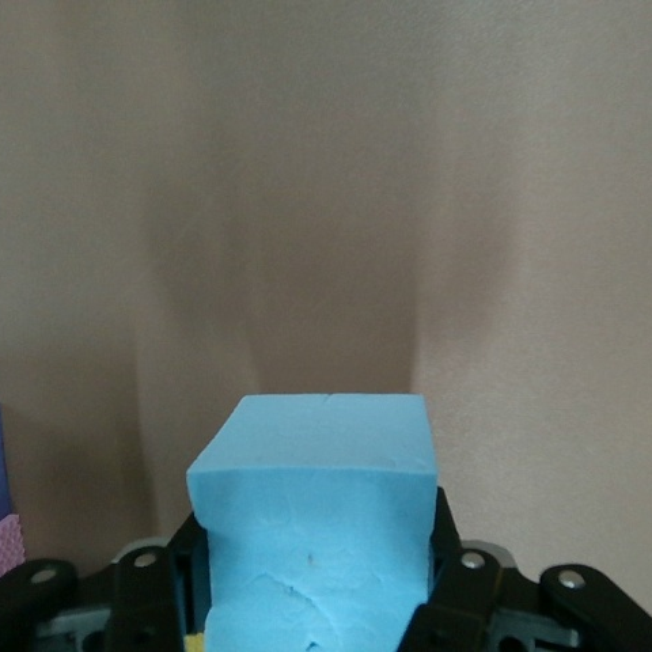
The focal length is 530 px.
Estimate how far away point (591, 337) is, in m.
0.208
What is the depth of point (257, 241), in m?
0.216
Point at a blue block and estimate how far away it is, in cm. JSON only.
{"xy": [314, 485], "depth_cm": 12.7}
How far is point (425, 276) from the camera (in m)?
0.211
